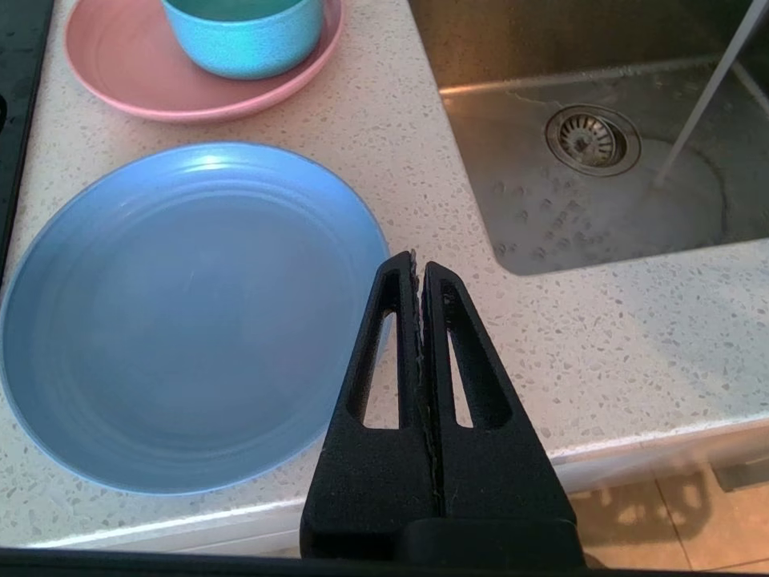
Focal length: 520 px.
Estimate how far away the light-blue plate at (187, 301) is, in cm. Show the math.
Actual size ≈ 20.4 cm
Opposite edges: (120, 489), (244, 143)
Size in pixels = √((244 - 120)² + (489 - 143)²) = 368 px
Distance from the camera = focal length · actual size / size in pixels = 520 · 20.4 / 368 = 28.8 cm
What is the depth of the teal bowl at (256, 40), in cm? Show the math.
Actual size ≈ 9.5 cm
Opposite edges: (178, 40), (317, 40)
Size in pixels = 317 - 178 = 139 px
Distance from the camera = focal length · actual size / size in pixels = 520 · 9.5 / 139 = 35.5 cm
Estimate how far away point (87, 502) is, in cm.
25.2
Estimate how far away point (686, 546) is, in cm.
83.5
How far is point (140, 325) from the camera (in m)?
0.291
